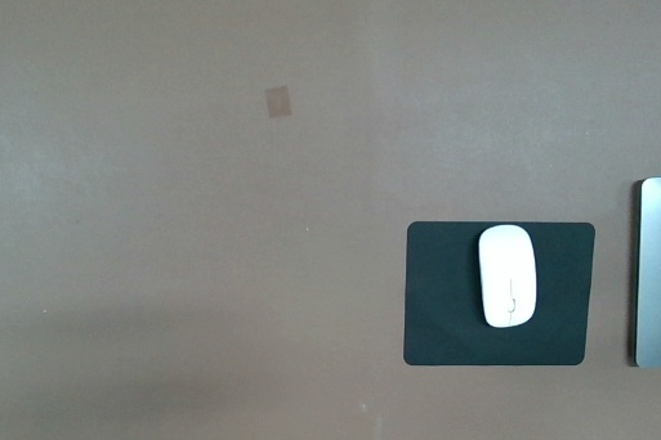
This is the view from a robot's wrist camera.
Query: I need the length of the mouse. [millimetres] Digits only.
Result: 109
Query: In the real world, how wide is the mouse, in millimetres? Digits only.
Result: 58
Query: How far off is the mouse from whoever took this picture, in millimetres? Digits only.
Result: 532
